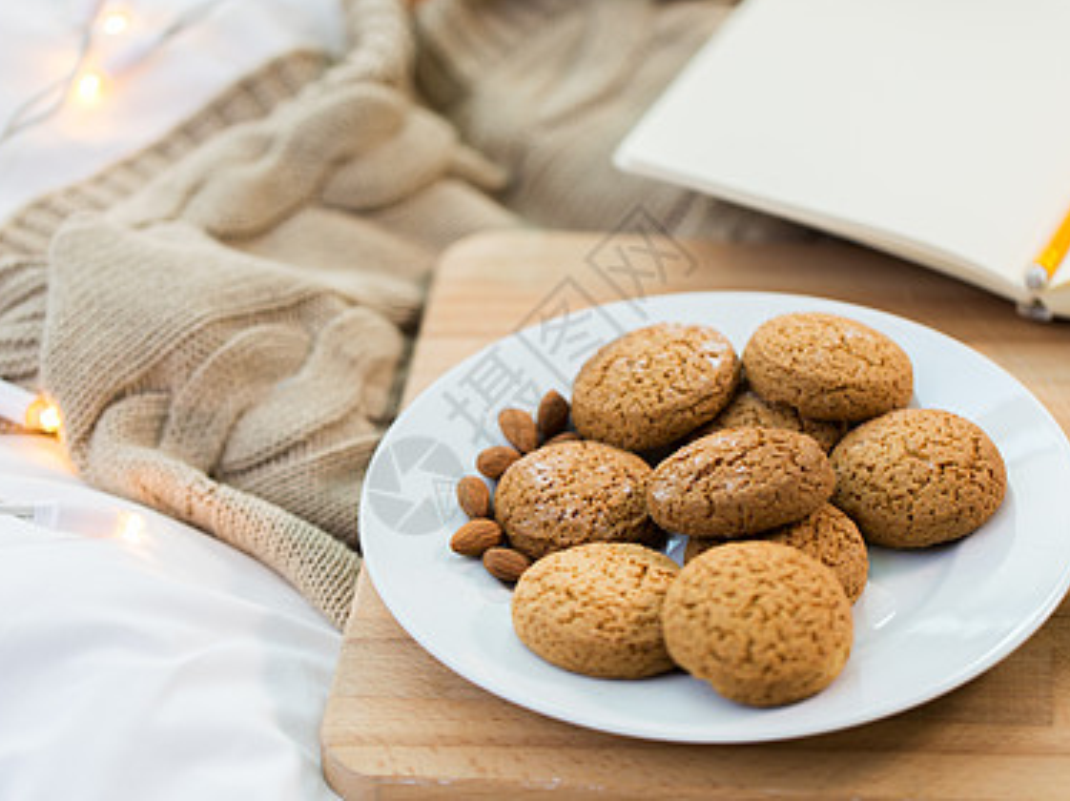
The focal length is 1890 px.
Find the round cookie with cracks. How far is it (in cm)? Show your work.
Position in the image: (759, 622)
Endpoints: (665, 602), (851, 645)
Size in the image = √((851 - 665)² + (645 - 602)²) = 191 px
Actual size ≈ 5.1 cm
Distance from the camera = focal length × actual size / size in the image = 1890 × 5.1 / 191 = 50.5 cm
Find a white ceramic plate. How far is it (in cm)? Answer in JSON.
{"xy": [894, 607], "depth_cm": 54.7}
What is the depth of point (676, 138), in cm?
75.8
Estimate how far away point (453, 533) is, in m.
0.583
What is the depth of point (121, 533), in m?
0.610
